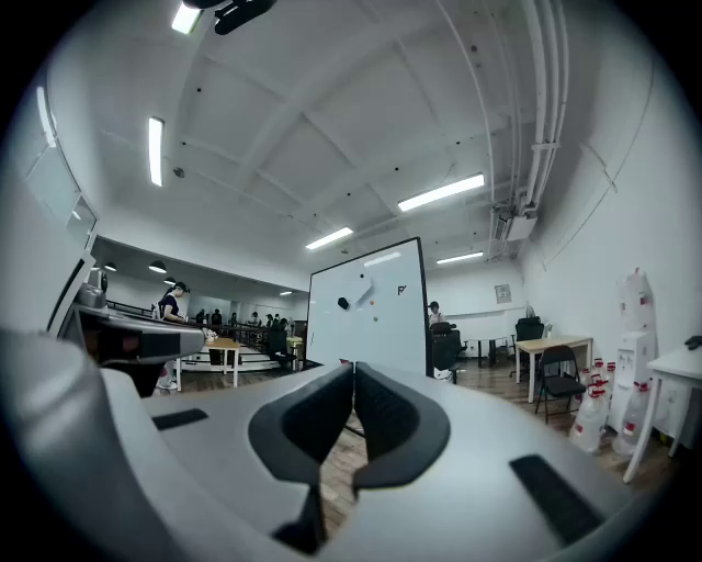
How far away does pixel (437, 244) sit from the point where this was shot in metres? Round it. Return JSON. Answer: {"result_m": 4.4}
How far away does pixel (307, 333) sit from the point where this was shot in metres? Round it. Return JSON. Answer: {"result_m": 1.6}
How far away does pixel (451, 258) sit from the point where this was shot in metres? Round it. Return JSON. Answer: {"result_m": 4.2}
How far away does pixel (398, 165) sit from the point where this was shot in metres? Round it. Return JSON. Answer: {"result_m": 2.5}
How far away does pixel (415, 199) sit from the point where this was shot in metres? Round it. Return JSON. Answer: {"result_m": 2.2}
